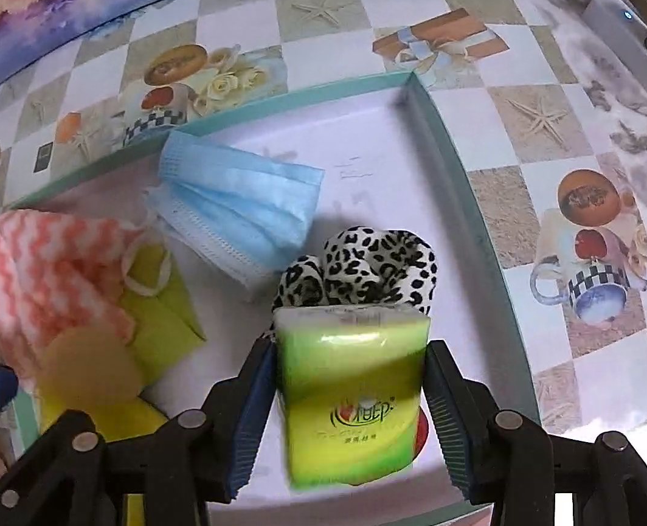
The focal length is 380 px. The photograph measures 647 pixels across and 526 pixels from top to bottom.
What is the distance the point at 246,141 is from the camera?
0.213m

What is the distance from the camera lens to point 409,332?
110 millimetres

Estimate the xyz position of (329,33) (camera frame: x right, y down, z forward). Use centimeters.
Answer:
(0.3, -16.4, 23.2)

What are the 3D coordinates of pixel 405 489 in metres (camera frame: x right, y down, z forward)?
(0.042, 0.120, 0.168)

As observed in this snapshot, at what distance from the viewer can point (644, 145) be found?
19.8 cm

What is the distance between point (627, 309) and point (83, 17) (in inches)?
20.29

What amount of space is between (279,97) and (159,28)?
0.568 ft

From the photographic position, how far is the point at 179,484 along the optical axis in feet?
0.195

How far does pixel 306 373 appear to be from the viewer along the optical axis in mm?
104

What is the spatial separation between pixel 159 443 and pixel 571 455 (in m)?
0.094

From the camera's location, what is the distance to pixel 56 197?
206 millimetres

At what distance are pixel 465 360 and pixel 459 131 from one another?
137mm

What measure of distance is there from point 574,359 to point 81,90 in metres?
0.416

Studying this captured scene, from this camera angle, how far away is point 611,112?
0.206m

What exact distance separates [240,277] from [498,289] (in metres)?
0.123

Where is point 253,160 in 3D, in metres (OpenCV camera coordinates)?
(-0.036, -0.052, 0.185)

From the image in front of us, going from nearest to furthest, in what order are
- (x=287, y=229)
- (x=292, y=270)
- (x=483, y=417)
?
1. (x=483, y=417)
2. (x=292, y=270)
3. (x=287, y=229)

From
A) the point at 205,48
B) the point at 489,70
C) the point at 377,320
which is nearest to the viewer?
the point at 377,320

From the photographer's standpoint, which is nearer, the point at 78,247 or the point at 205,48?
the point at 78,247

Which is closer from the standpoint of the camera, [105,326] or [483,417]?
[483,417]

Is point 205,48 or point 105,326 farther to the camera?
point 205,48

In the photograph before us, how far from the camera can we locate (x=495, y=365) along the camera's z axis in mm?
175

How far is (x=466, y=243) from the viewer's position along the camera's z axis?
0.186 metres
